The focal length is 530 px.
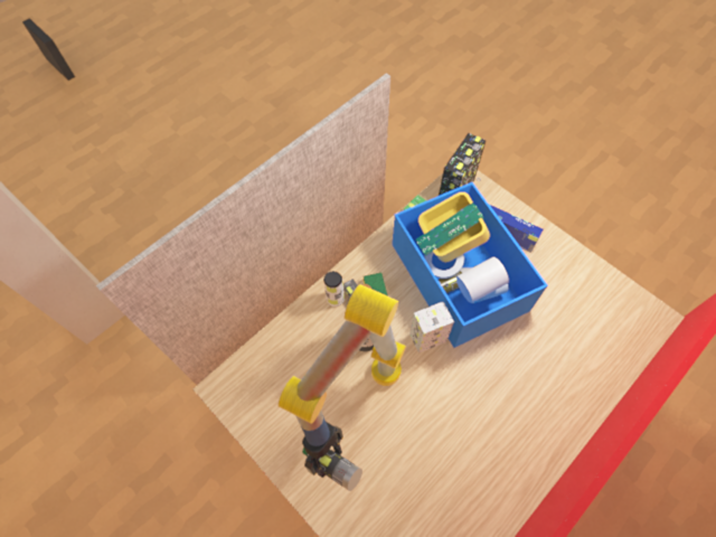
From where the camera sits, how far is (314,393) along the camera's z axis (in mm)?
934

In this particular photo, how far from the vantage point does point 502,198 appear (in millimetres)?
1740

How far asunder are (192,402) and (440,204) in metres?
1.427

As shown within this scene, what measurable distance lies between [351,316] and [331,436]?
0.348 metres

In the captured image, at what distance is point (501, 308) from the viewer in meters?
1.375

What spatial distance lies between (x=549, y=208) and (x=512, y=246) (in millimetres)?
1374

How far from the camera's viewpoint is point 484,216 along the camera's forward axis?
156.3 centimetres

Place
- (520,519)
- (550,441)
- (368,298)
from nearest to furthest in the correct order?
(368,298) → (520,519) → (550,441)

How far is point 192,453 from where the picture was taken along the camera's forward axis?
2168mm

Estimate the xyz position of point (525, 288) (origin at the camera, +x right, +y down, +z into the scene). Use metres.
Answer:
(0.478, 0.056, 1.509)

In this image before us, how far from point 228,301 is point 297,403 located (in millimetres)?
1147

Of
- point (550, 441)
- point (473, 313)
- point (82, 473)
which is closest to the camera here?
point (550, 441)

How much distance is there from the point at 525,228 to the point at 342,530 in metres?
0.975

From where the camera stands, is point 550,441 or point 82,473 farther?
point 82,473

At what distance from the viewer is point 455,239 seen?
4.998ft

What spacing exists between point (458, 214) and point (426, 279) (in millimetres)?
201

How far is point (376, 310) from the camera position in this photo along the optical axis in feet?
2.709

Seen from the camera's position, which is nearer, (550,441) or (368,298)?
(368,298)

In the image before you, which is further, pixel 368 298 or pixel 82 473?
pixel 82 473

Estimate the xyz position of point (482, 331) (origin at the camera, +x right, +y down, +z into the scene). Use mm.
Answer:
(352, 178, 1490)

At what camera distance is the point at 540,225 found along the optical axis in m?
1.688

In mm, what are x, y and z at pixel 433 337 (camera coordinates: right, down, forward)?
(203, 185, 1417)

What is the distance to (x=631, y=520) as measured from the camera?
2030 millimetres
